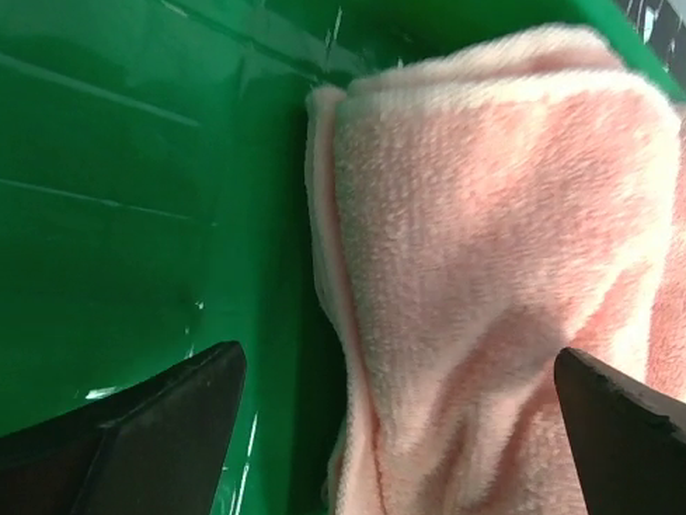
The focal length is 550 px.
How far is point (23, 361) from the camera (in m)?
0.127
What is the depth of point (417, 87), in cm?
13.7
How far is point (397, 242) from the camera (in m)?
0.140
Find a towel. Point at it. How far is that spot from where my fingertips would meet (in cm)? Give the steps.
Where the fingertips would meet: pixel (397, 357), depth: about 14.9 cm
Towel: pixel (491, 183), depth: about 13.6 cm
Ahead = object depth - fingertip depth = 13.6 - 14.9 = -1.3 cm
Right of the fingertips: about 2.3 cm
Down from the fingertips: about -4.5 cm
Distance = sqrt(ahead^2 + right^2 + down^2) = sqrt((-1.3)^2 + 2.3^2 + (-4.5)^2) = 5.2 cm
